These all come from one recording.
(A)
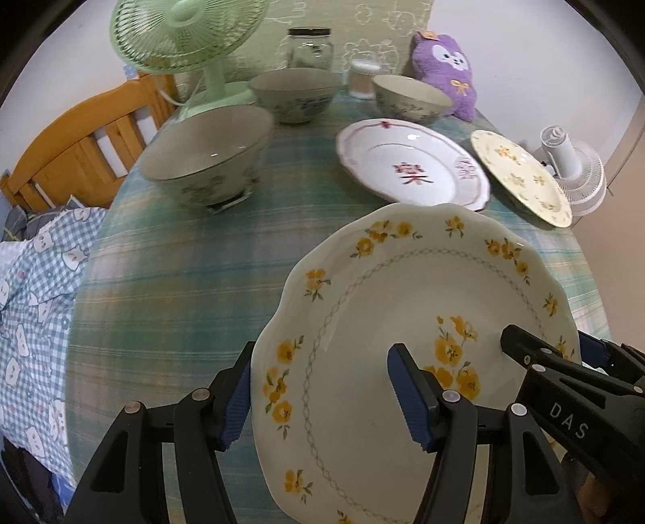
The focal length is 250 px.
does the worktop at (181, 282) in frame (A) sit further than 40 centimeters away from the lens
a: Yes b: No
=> b: No
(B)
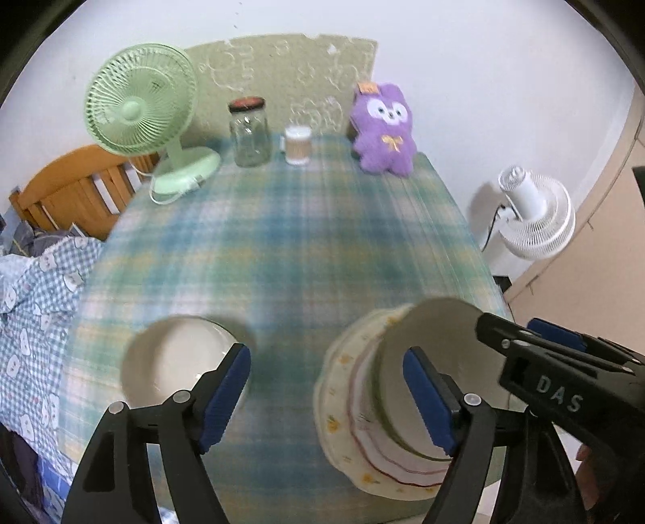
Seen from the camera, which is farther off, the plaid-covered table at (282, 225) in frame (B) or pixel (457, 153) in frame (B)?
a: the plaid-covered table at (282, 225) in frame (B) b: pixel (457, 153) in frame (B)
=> b: pixel (457, 153) in frame (B)
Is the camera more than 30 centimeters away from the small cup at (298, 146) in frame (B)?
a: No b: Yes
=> b: Yes
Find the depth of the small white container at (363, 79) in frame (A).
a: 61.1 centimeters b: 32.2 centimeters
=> b: 32.2 centimeters
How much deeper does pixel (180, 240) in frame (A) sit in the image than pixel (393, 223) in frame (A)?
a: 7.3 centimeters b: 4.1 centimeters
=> a: 7.3 centimeters
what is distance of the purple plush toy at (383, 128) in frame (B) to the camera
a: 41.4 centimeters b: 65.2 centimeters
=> a: 41.4 centimeters
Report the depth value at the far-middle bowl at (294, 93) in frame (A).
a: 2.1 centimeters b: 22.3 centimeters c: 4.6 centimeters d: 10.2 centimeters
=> b: 22.3 centimeters
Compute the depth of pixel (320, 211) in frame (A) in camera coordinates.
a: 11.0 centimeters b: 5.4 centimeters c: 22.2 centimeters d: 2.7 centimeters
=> c: 22.2 centimeters
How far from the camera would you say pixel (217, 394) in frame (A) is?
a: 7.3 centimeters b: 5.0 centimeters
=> a: 7.3 centimeters
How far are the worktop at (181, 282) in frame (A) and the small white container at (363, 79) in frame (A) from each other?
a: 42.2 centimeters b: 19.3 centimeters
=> a: 42.2 centimeters
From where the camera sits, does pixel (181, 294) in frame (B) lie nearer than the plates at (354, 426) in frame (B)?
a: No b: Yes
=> a: No
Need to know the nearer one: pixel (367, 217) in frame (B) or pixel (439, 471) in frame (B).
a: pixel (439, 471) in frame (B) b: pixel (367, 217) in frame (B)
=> a: pixel (439, 471) in frame (B)
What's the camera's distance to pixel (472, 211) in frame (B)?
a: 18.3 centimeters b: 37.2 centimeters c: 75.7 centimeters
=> c: 75.7 centimeters
